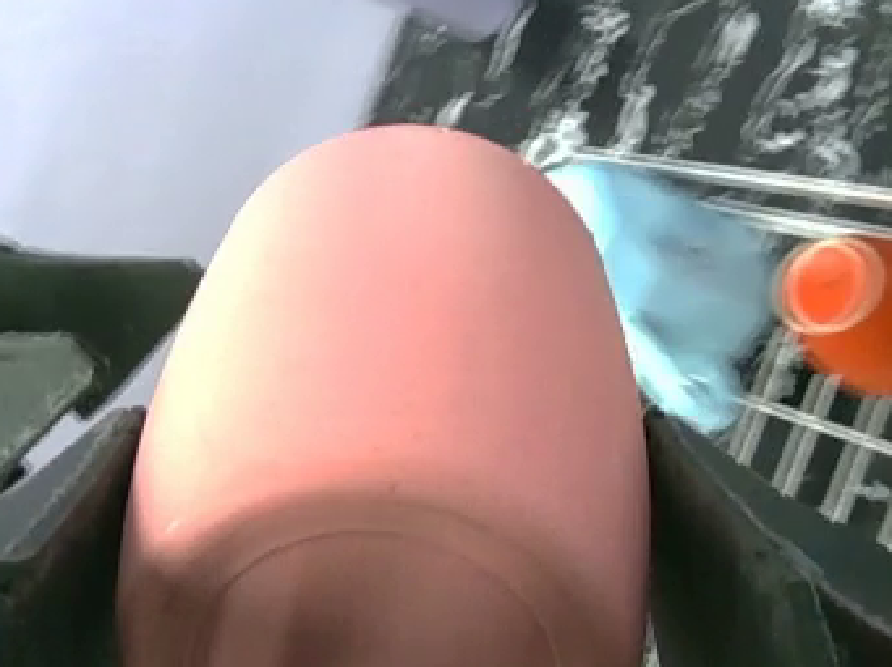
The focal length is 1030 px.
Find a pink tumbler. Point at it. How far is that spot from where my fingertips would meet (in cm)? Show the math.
Where the fingertips would meet: pixel (403, 435), depth ≈ 14.9 cm
Pink tumbler: pixel (385, 558), depth ≈ 9.8 cm
Ahead = object depth − fingertip depth = 9.8 − 14.9 = -5.1 cm
Right of the fingertips ≈ -0.1 cm
Down from the fingertips ≈ 0.5 cm
Total distance = √(ahead² + right² + down²) = √((-5.1)² + (-0.1)² + 0.5²) = 5.1 cm
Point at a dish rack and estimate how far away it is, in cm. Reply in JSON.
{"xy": [885, 472], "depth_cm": 45.4}
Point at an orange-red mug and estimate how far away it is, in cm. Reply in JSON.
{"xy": [856, 291], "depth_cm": 38.0}
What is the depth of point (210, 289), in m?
0.138
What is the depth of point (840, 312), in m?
0.382
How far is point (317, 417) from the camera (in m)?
0.102
